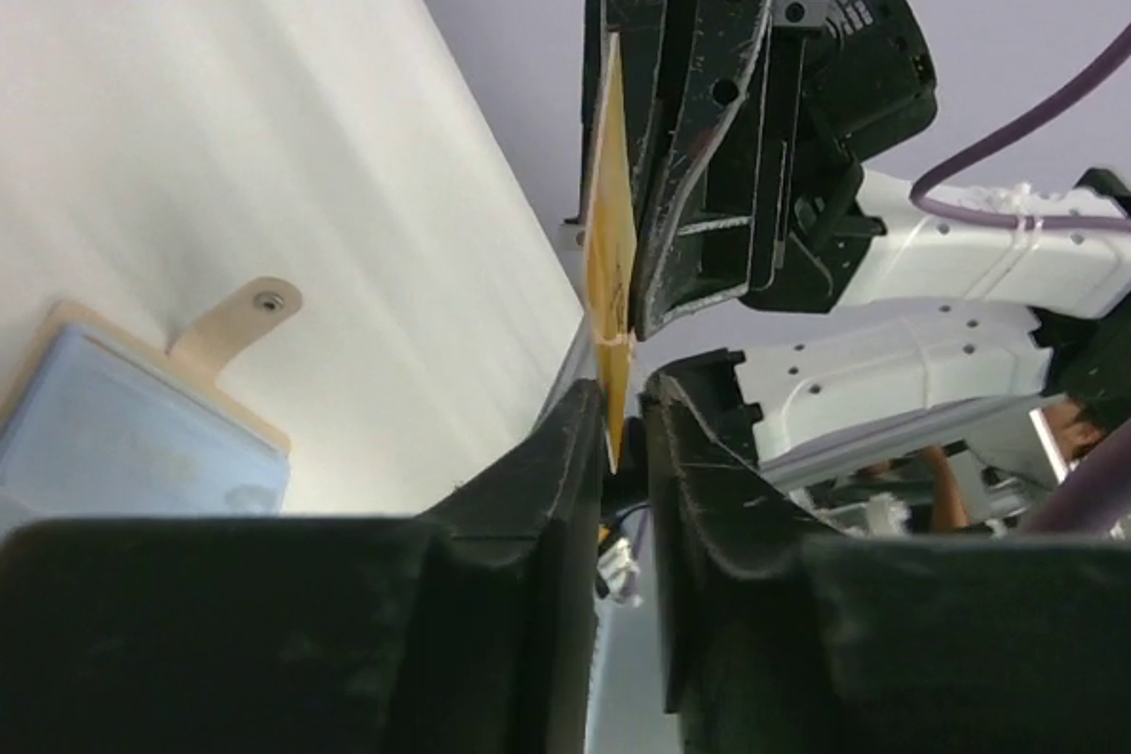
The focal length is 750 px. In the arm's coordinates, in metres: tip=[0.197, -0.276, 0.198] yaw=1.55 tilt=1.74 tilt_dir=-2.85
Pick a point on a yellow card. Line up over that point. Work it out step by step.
Yellow card: pixel (611, 242)
Going straight down, the gripper lands at: (19, 667)
Offset right in the image: about -0.022 m (measured in the arm's xy plane; from this camera angle, the point appears right of the landing spot)
Offset up in the image: about 0.019 m
Image right, in the arm's axes = (cos(yaw), sin(yaw)) = (cos(1.55), sin(1.55)) = (0.021, 1.000)
Image up, in the arm's axes = (-sin(yaw), cos(yaw)) = (-1.000, 0.021)
Move = offset right * image right + offset up * image up = -0.022 * (0.021, 1.000) + 0.019 * (-1.000, 0.021) = (-0.019, -0.022) m
New position = tip + move = (0.197, -0.276) + (-0.019, -0.022) = (0.178, -0.298) m
Distance to move = sqrt((-0.019)^2 + (-0.022)^2) = 0.029 m
Lined up before moving (within 0.02 m)? 0.029 >= 0.02, so no
